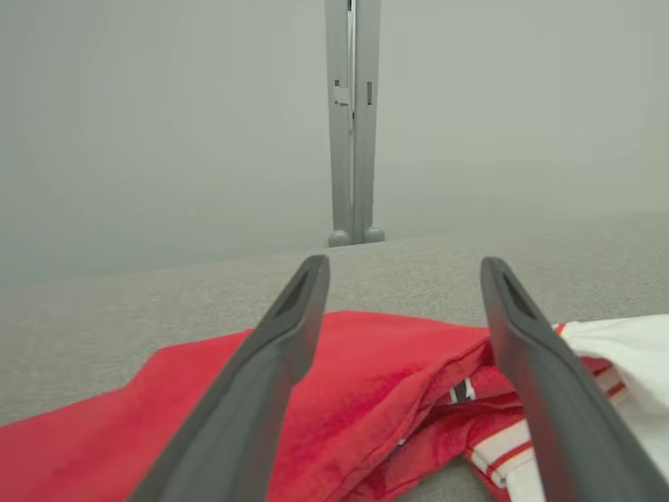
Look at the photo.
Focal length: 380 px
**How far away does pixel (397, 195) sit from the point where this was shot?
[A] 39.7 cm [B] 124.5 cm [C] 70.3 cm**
C

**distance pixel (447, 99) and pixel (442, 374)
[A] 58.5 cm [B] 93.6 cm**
A

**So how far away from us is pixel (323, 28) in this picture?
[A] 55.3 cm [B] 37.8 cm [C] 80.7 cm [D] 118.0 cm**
A

